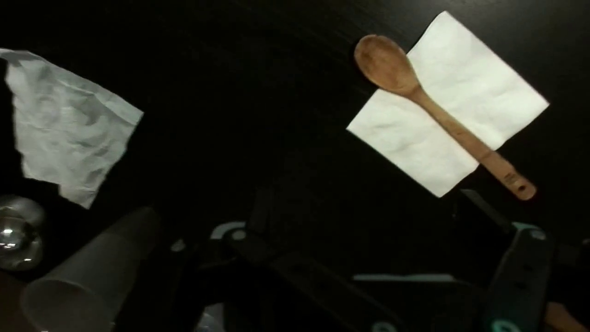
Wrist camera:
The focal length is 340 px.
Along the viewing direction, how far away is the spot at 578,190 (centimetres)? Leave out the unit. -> 43.4
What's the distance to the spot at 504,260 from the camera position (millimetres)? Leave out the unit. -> 94
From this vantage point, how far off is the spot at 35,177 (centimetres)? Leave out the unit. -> 49.1
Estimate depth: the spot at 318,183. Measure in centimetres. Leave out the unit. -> 46.6
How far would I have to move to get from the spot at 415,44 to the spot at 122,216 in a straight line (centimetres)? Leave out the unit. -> 47.2
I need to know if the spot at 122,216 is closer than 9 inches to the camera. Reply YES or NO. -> NO
